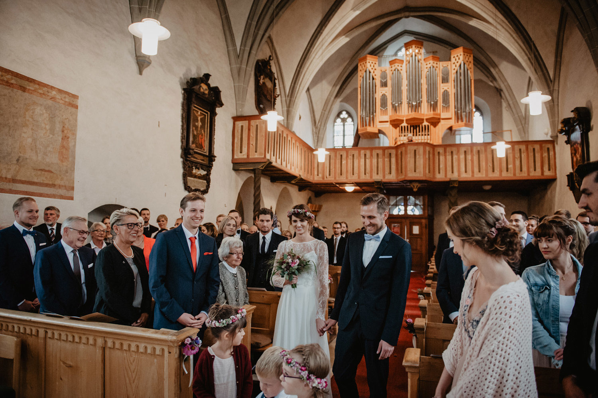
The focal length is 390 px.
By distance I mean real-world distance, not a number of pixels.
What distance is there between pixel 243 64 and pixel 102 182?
543 cm

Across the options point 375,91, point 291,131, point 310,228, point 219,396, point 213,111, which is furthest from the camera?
point 375,91

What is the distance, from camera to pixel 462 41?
15.3 meters

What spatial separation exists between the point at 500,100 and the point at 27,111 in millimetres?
16426

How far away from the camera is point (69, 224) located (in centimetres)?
331

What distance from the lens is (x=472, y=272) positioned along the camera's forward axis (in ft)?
5.80

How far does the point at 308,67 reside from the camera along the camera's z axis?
12.7 meters

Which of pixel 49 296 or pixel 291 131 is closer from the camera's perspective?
pixel 49 296

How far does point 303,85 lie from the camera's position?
12.9m

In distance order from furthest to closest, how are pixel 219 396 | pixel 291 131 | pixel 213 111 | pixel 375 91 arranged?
pixel 375 91, pixel 291 131, pixel 213 111, pixel 219 396

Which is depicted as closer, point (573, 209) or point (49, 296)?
point (49, 296)

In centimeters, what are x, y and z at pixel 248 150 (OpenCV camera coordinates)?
(-132, -125, 1006)

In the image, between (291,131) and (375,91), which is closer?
(291,131)

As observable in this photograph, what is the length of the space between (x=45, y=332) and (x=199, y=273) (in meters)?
1.08

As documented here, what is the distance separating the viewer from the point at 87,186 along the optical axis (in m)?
5.91

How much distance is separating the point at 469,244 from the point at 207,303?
225 centimetres

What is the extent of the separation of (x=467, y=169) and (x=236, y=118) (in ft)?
25.5

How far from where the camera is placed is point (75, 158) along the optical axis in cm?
571

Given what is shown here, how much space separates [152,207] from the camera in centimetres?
729

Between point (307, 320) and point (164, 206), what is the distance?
5.03 meters

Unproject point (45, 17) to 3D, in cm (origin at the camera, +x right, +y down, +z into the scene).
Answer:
(-346, -248, 526)

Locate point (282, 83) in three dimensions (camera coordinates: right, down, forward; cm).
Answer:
(-55, -385, 1280)

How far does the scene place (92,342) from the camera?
2459 mm
